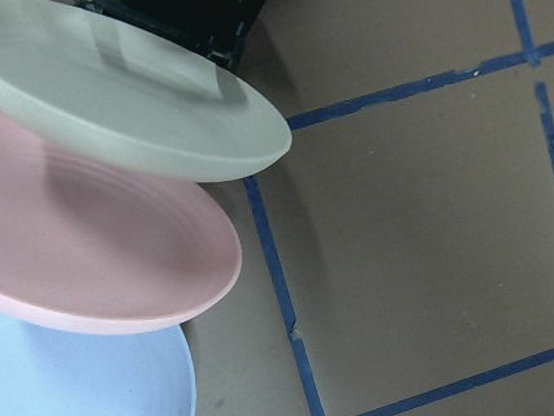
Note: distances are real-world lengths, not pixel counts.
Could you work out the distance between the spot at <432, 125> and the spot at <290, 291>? 17.0 cm.
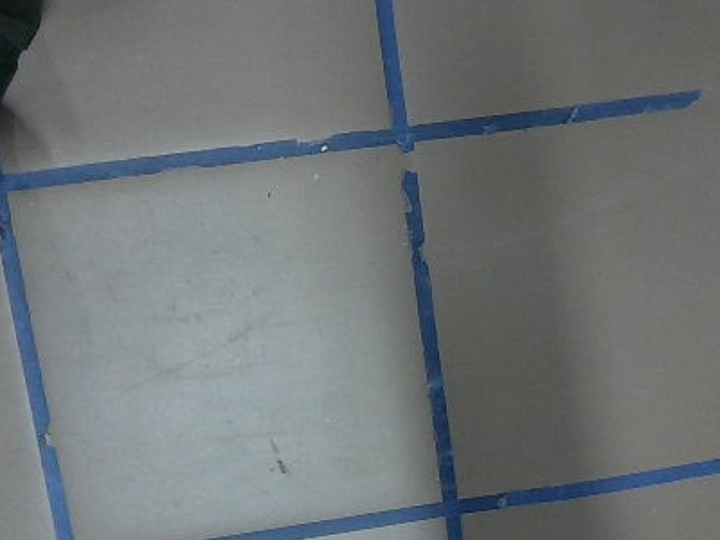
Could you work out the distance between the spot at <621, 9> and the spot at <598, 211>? 12.2 cm.
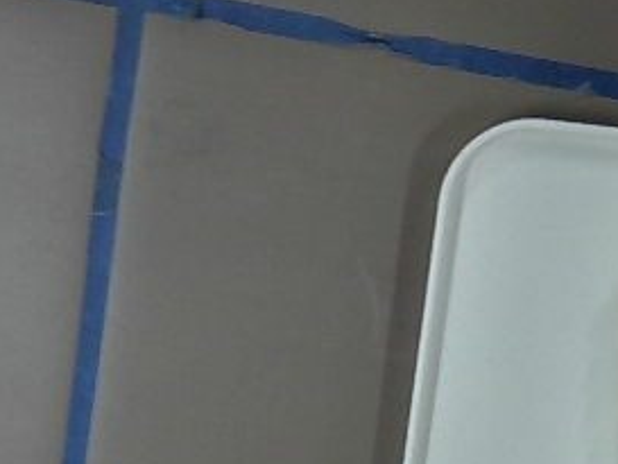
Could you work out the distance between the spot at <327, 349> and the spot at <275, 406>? 3.3 cm.
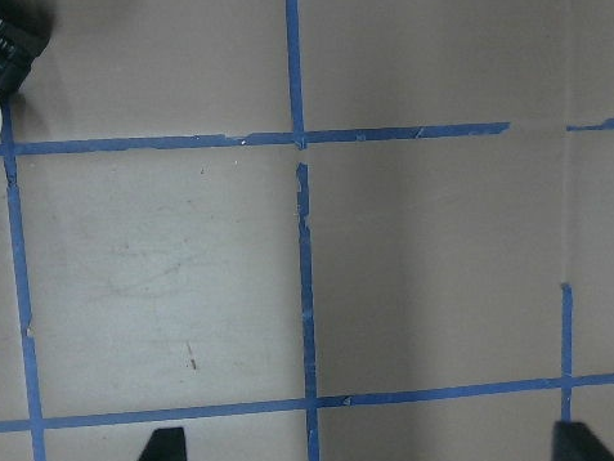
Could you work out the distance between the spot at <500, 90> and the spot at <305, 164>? 18.1 cm.
